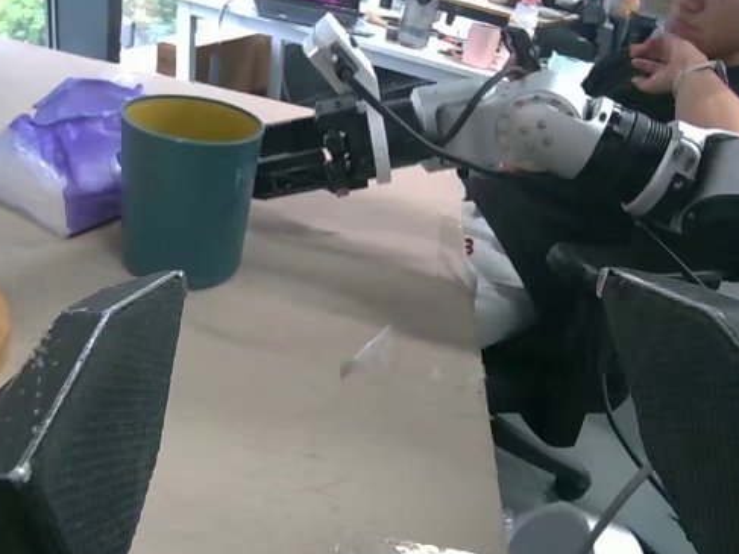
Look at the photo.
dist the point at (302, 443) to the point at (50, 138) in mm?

about 255 millimeters

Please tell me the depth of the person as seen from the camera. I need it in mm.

about 836 millimeters

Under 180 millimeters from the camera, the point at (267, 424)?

no

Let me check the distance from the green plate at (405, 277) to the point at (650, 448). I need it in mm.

not visible

